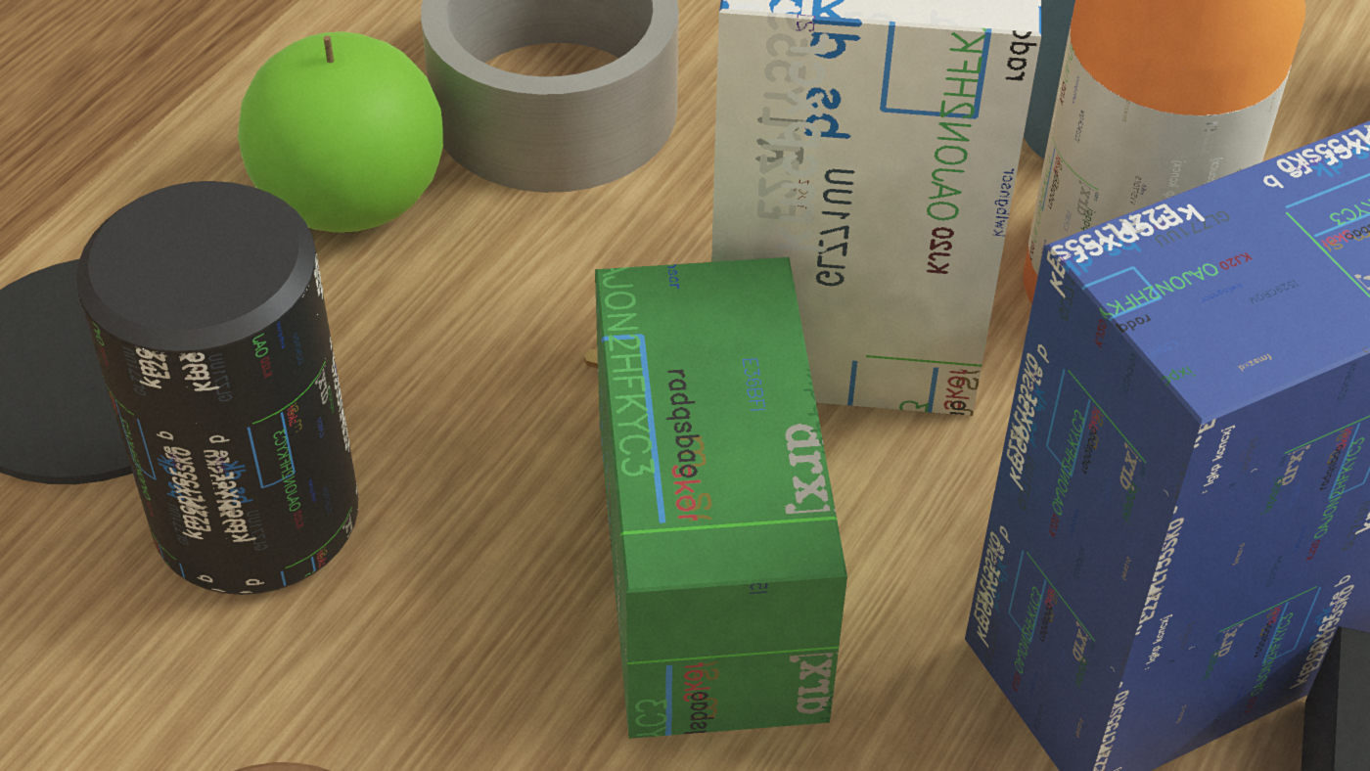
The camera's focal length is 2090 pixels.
Q1. Q: distance between the box at 716,499 and the can at 223,383, in cm?
A1. Approximately 14.0 centimeters.

Q2. From the spot at 298,270, how far is the spot at 1333,671, in cm?
A2. Approximately 31.4 centimeters.

Q3. What is the distance between the spot at 1347,562 and the spot at 1158,659, measured point to point, in cm?
A3. Approximately 6.2 centimeters.

Q4. What's the length of the vector from the spot at 1105,623 to the spot at 182,661, in cm?
A4. Approximately 27.9 centimeters.

Q5. What's the depth of the spot at 182,661 in this frame, in cm?
A5. Approximately 63.7 centimeters.

